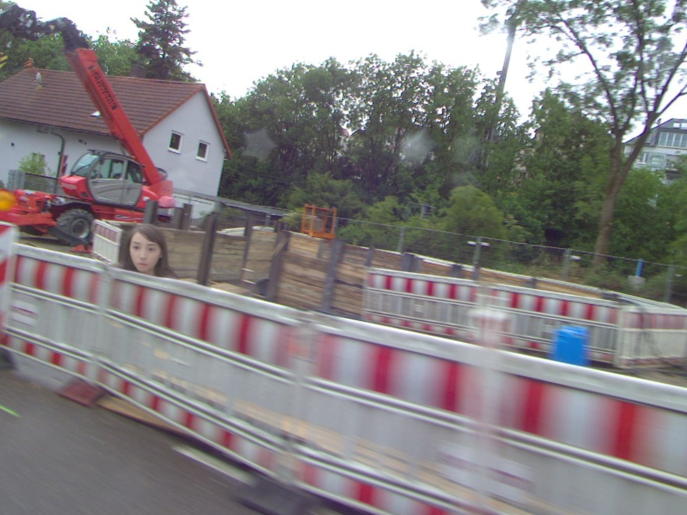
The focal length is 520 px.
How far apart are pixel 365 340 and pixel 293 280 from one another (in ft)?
10.3

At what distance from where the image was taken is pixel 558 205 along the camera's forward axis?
43.6m

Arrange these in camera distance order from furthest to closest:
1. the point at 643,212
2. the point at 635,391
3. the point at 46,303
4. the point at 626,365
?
the point at 643,212 > the point at 626,365 > the point at 635,391 > the point at 46,303

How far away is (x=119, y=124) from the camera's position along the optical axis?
1795 cm

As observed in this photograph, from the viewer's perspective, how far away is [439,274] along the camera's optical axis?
59.9 feet

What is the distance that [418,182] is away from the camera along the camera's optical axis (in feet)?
161

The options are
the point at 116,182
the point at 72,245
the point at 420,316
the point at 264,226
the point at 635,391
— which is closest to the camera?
the point at 635,391

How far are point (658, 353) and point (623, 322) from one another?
1204 mm

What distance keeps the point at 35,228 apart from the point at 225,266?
593cm

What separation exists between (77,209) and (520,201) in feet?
120

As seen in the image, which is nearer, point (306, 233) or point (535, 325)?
point (535, 325)

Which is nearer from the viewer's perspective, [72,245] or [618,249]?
[72,245]

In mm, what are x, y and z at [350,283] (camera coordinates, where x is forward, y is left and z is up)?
(10755, -149, -527)

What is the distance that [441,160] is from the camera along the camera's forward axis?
49.3 metres

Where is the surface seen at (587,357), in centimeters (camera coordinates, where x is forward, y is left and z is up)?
(758, -360, -142)

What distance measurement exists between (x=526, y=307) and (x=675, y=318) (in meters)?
2.93

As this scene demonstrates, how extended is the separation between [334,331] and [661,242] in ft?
131

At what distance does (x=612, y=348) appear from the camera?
858cm

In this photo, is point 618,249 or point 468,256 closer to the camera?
point 468,256

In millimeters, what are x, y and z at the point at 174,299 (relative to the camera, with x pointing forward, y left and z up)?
(3813, 1232, -293)

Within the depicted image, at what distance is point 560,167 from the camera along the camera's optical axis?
146ft

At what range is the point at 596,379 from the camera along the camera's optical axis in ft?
23.9

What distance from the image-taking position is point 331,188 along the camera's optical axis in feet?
92.0
